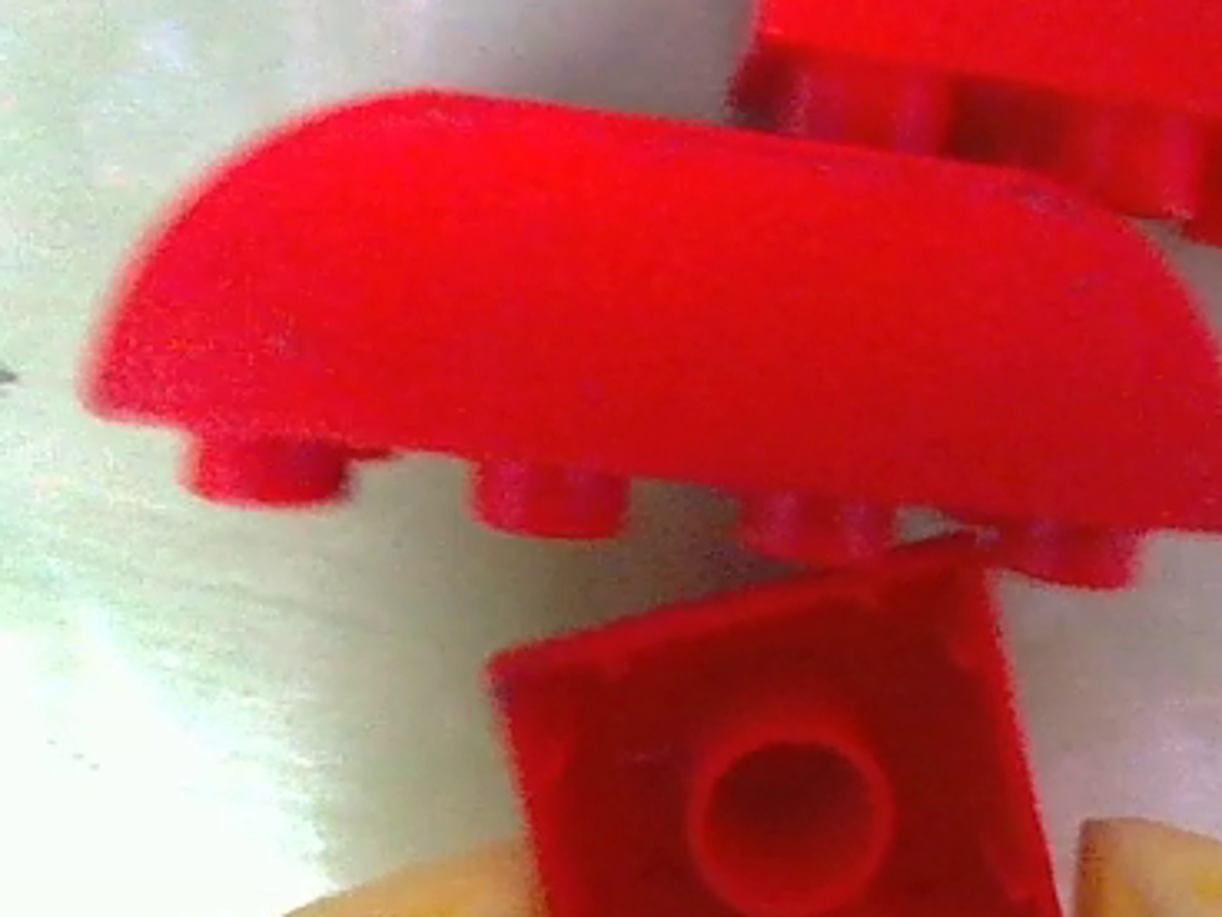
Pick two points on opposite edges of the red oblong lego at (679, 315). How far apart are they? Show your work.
True span: about 1.8 cm
Edge pixels: (661, 477), (701, 127)
Span in the image = sqrt((701 - 661)^2 + (477 - 127)^2) = 352 px
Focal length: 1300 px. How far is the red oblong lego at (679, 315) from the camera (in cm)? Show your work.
Distance from the camera = focal length * true span / span in the image = 1300 * 1.8 / 352 = 6.6 cm
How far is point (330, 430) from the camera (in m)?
0.07
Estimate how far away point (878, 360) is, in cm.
6.9
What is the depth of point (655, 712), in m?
0.08
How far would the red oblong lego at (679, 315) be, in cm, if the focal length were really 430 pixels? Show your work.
Distance from the camera = focal length * true span / span in the image = 430 * 1.8 / 352 = 2.2 cm
